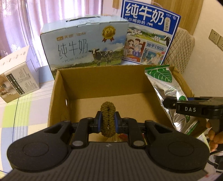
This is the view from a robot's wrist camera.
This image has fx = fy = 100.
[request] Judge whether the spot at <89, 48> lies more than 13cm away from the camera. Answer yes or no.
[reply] Yes.
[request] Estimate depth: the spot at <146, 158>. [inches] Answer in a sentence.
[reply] From the lens, the spot at <146, 158> is about 1.8in away.
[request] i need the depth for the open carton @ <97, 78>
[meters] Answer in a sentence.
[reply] The open carton @ <97, 78> sits 0.260m from the camera.
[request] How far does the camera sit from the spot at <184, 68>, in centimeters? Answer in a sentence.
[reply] The spot at <184, 68> sits 69.7cm from the camera.
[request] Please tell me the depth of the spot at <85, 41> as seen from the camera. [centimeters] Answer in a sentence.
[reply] Along the camera's viewing axis, the spot at <85, 41> is 27.9cm out.
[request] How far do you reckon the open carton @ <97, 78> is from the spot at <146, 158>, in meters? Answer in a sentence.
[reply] The open carton @ <97, 78> and the spot at <146, 158> sit about 0.229m from each other.
